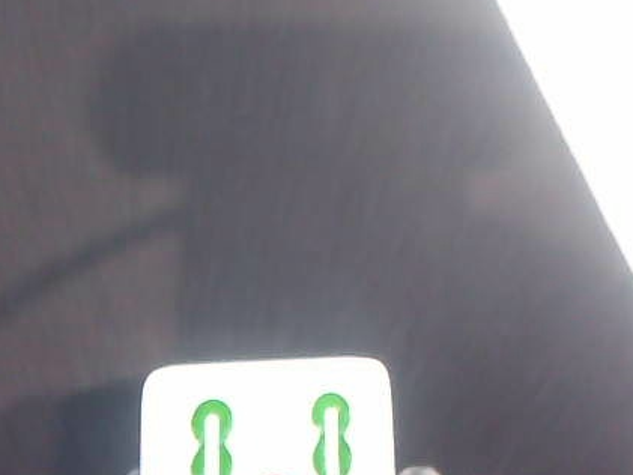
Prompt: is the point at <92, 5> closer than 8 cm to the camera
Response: no

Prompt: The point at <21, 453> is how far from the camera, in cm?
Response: 12.0 cm

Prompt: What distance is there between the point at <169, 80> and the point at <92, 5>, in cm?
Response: 1.9 cm

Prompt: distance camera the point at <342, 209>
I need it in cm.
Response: 13.2 cm

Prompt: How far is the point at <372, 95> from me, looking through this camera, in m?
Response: 0.135 m

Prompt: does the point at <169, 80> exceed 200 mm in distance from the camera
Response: no

